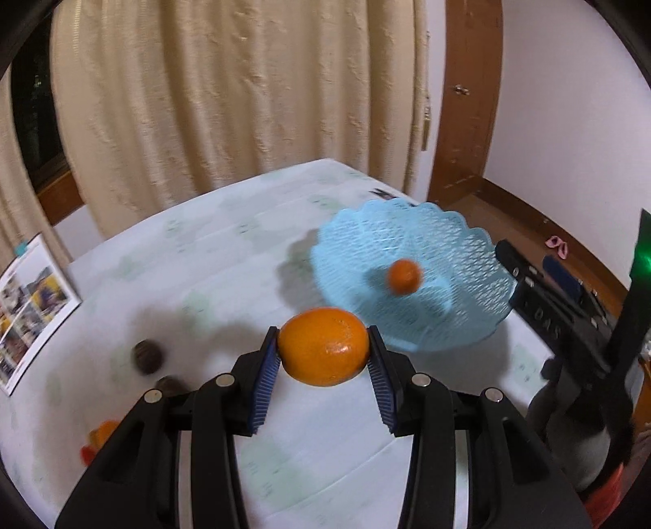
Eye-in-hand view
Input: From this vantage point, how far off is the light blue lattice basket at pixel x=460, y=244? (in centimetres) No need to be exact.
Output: About 29 centimetres from the camera.
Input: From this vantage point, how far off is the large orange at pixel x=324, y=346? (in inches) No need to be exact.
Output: 4 inches or so.
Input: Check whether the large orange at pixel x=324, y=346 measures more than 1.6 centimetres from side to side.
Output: yes
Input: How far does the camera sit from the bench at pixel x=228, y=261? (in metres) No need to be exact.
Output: Looks like 0.32 metres.
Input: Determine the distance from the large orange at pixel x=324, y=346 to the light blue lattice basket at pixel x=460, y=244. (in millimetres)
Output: My estimate is 265 millimetres.
